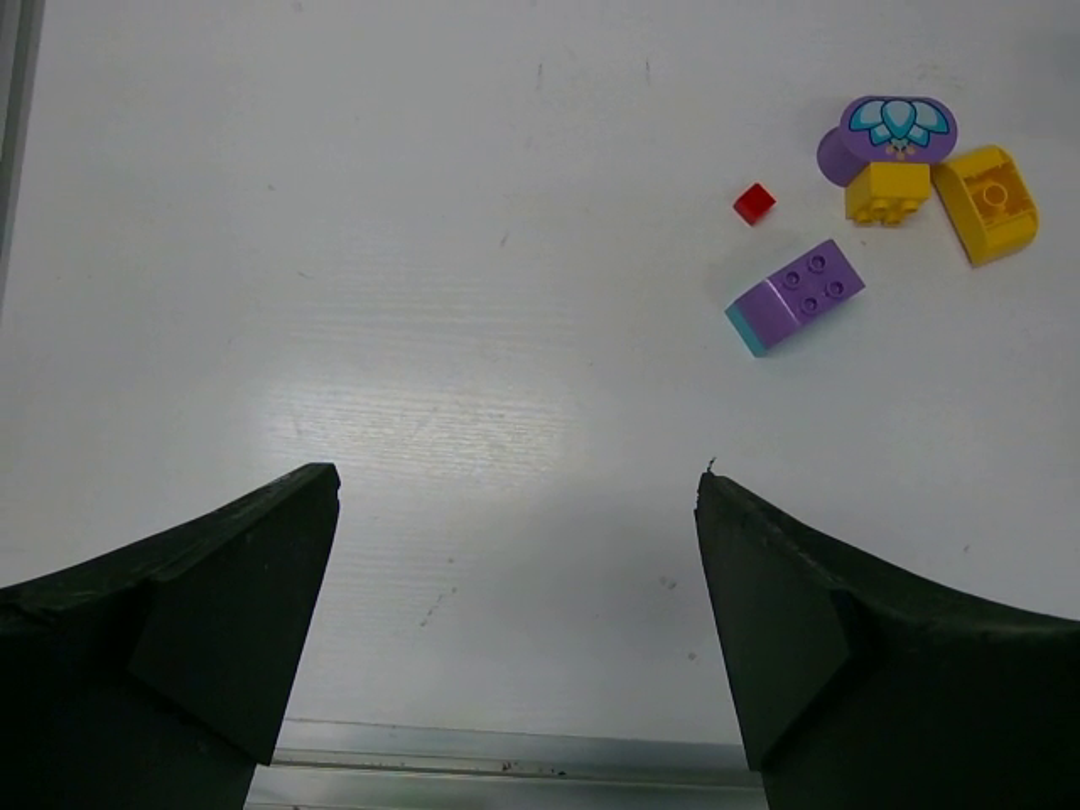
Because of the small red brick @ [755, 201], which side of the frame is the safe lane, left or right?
Left
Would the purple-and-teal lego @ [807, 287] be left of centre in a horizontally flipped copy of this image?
Yes
